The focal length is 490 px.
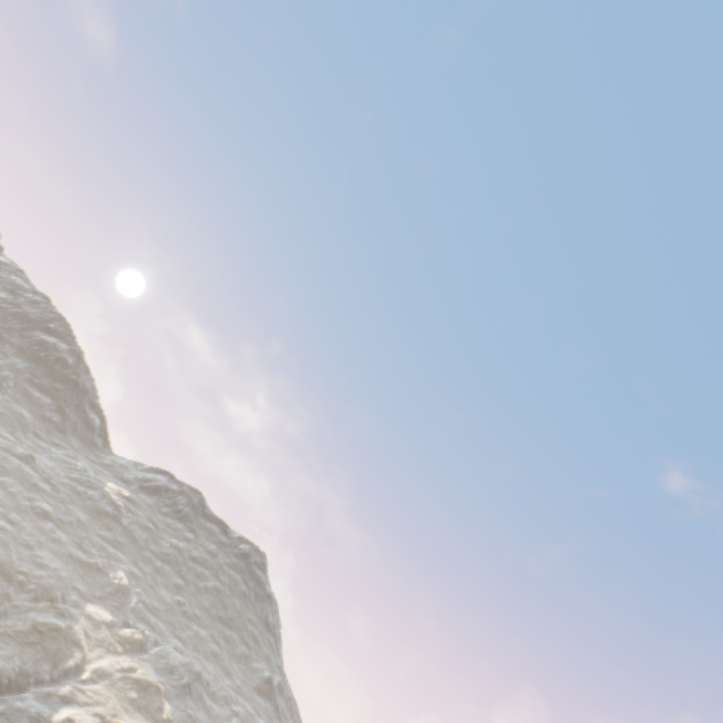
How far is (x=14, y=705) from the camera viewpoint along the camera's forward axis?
28751 millimetres

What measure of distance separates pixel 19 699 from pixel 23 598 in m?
12.6

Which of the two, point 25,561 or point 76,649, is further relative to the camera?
point 25,561

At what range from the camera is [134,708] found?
40.2 m

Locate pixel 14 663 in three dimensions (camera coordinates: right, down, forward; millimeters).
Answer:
(-25642, 22303, 32079)

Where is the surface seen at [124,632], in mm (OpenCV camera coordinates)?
(-26683, 30415, 50107)

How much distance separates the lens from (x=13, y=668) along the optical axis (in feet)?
104

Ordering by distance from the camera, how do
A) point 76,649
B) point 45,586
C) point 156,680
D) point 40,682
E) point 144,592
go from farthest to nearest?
1. point 144,592
2. point 156,680
3. point 45,586
4. point 76,649
5. point 40,682

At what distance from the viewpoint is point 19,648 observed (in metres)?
33.8

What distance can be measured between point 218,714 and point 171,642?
11.4m

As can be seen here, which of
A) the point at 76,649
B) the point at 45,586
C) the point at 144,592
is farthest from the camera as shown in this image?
the point at 144,592

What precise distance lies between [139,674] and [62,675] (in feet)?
37.1

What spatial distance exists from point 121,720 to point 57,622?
10303 millimetres

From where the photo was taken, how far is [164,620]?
64.1 m

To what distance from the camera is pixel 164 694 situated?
45652 mm

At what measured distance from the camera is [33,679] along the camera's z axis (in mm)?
32842

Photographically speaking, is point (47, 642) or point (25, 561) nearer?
point (47, 642)

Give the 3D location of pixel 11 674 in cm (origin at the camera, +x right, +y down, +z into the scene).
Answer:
(-2511, 2242, 3105)

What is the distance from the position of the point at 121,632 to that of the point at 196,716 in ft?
39.8

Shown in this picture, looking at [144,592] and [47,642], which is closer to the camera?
[47,642]

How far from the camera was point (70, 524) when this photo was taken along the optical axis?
6165 cm

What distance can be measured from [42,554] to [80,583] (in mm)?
6295

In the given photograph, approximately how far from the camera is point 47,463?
72.8 metres
